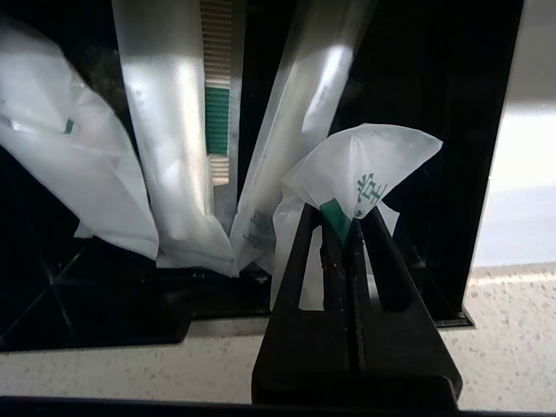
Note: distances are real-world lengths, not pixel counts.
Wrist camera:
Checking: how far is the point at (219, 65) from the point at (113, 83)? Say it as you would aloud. four centimetres
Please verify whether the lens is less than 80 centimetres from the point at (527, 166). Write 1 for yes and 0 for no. 1
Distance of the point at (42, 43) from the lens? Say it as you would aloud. fourteen centimetres
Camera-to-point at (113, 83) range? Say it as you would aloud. fifteen centimetres
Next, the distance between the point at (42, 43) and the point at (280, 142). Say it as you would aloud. nine centimetres
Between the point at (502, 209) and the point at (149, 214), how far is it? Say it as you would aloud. thirty centimetres
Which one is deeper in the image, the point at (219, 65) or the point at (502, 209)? the point at (502, 209)
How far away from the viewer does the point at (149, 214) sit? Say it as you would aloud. fourteen centimetres
